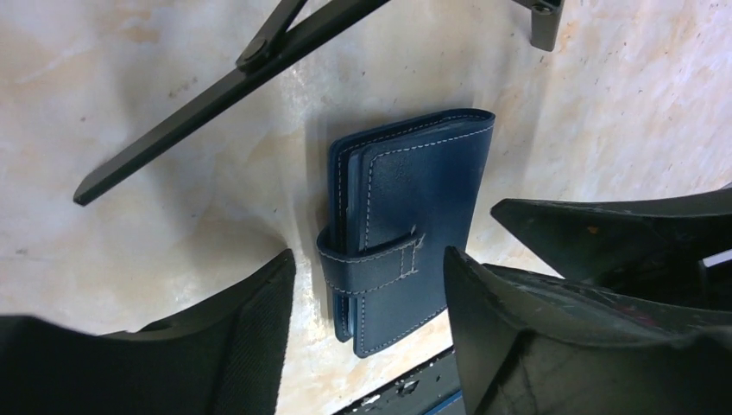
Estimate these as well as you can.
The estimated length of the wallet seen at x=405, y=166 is eleven centimetres.
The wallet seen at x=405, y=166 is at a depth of thirteen centimetres.
